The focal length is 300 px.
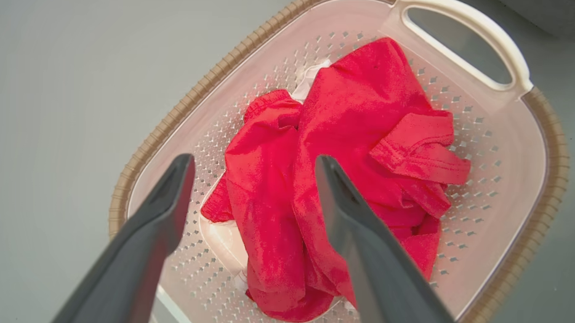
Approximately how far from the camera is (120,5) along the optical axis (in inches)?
15.28

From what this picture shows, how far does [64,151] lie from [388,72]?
0.384m

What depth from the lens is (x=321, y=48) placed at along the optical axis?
28.5 centimetres

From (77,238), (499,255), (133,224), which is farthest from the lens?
(77,238)

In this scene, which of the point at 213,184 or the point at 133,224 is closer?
the point at 133,224

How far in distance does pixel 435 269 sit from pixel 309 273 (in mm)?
104

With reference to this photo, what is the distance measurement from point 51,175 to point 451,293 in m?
0.436

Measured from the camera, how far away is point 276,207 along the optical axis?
10.47 inches

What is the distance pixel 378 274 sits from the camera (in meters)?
0.070

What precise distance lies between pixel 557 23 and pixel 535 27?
47 mm

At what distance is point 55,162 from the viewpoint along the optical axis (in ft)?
1.139

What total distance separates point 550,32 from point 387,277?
0.468 m

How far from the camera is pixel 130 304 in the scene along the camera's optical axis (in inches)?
2.31

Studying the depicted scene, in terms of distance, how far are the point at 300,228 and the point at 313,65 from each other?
16.0 cm

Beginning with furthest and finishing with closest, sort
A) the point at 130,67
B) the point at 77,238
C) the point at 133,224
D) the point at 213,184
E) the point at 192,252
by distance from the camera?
the point at 130,67, the point at 77,238, the point at 213,184, the point at 192,252, the point at 133,224

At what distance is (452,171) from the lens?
0.858 feet

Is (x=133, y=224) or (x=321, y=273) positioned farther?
(x=321, y=273)

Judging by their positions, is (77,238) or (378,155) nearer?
(378,155)

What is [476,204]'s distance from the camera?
11.26 inches

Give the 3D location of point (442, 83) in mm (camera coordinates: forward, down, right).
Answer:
(279, -69, 135)

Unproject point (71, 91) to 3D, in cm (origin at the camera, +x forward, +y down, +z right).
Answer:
(36.4, -9.3, -28.8)

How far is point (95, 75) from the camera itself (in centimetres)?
36.9

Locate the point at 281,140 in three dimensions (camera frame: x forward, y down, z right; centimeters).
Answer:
(27.8, -1.9, -0.5)
